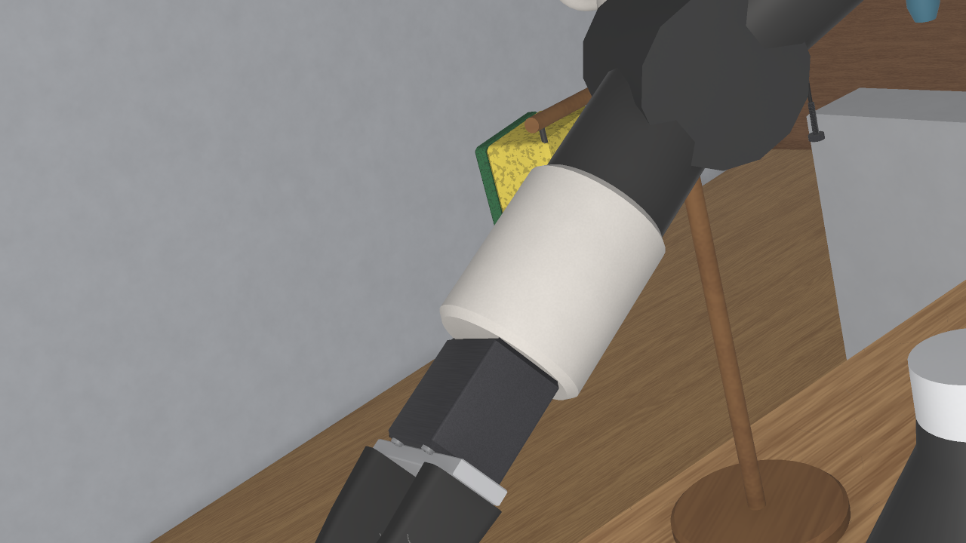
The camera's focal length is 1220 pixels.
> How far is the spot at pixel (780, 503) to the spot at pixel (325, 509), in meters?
2.1
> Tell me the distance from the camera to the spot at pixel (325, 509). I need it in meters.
2.8
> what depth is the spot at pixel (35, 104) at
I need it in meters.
2.6
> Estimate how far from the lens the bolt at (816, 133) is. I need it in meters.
0.7
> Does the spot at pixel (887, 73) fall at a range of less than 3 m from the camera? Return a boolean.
False
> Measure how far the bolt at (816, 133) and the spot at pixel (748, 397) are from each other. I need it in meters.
2.1
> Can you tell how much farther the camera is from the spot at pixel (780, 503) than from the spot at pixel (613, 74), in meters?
0.3
